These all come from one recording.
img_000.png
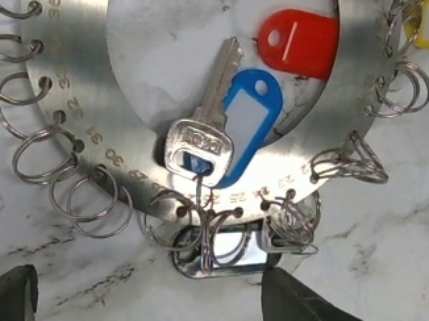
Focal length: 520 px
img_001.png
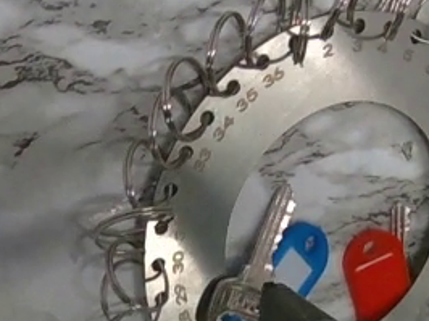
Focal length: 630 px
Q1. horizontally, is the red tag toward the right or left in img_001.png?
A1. right

